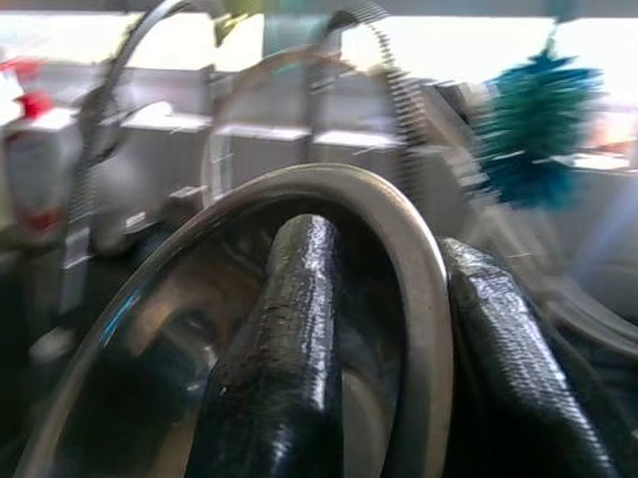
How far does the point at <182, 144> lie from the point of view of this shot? Somewhere near 0.501 m.
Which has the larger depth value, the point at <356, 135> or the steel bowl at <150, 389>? I'd go with the point at <356, 135>.
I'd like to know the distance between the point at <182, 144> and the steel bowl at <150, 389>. ~0.378 m
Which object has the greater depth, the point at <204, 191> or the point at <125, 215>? That's the point at <125, 215>.
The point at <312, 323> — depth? Depth: 0.066 m.
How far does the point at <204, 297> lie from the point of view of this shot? I'd estimate 0.166 m.
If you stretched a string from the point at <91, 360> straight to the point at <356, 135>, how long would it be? Straight line: 0.339 m.
